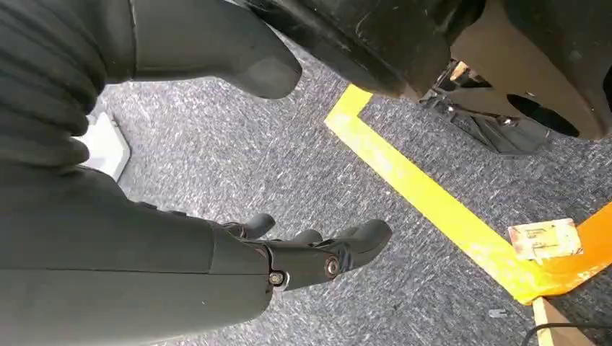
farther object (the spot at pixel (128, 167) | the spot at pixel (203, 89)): the spot at pixel (128, 167)
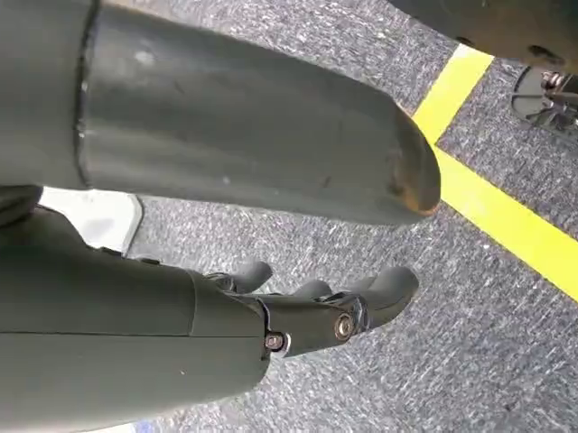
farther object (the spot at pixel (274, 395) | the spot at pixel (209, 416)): the spot at pixel (209, 416)
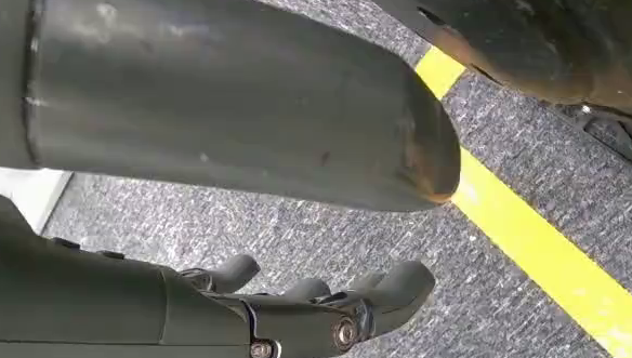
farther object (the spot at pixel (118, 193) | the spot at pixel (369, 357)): the spot at pixel (118, 193)
